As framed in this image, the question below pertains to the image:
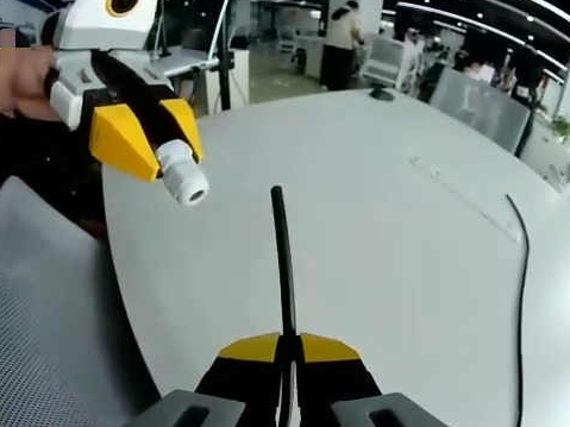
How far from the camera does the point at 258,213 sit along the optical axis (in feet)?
1.173

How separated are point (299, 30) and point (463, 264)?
4977 mm

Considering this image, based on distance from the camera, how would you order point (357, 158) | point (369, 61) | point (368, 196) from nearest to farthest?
point (368, 196) < point (357, 158) < point (369, 61)

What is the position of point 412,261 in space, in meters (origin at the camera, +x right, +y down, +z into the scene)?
(0.171, 0.064, 0.304)

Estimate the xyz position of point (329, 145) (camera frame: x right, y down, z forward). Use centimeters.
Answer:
(9.4, -14.5, 52.0)

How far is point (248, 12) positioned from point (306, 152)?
5187 mm

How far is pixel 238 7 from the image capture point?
11.864 feet

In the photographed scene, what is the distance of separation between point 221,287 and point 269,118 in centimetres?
48.3

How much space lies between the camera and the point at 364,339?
8.92 inches

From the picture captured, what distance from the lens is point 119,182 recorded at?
401mm

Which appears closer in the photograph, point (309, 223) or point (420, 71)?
point (309, 223)

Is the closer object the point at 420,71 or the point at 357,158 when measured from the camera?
the point at 357,158

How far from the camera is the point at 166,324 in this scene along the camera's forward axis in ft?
0.741

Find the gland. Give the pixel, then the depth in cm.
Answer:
(183, 184), 10.6 cm

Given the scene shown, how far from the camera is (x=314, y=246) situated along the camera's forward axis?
31.7cm

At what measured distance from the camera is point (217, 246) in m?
0.309

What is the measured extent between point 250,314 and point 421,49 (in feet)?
12.874

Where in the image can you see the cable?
(281, 262)

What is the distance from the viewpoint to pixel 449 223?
362 millimetres
